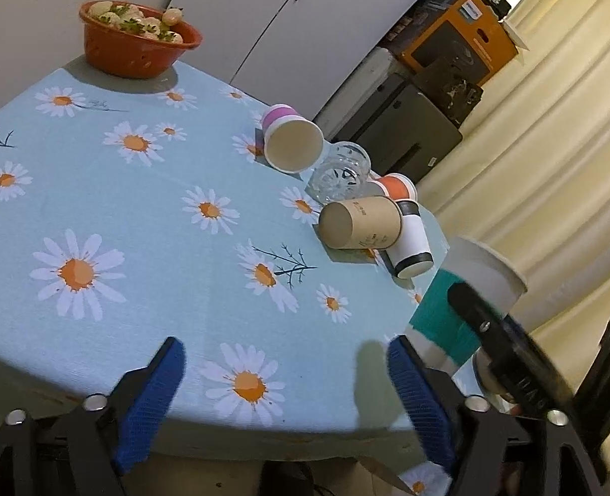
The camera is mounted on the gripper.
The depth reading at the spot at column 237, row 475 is 47.3 cm.
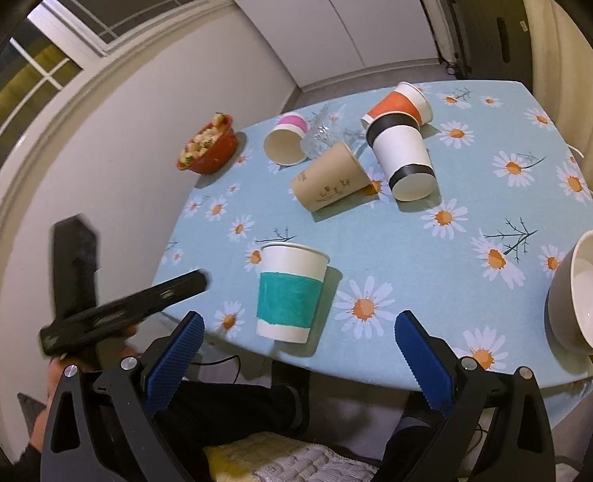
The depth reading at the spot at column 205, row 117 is 89.1 cm.
